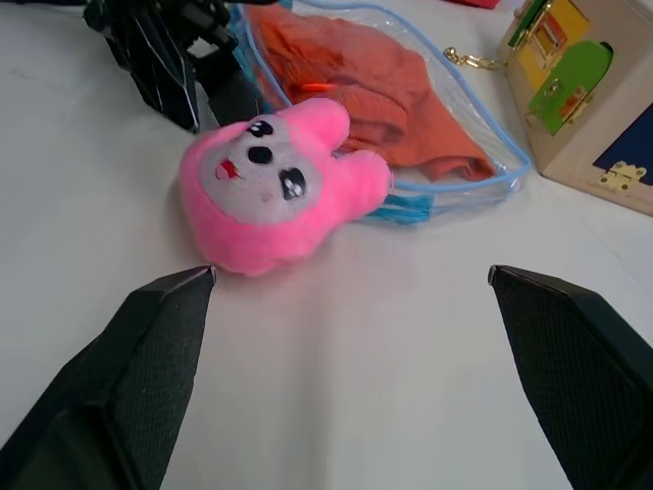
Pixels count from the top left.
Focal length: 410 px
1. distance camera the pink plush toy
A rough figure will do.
17 cm
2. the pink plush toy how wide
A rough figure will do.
9 cm
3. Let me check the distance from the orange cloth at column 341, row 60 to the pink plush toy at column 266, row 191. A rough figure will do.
19 cm
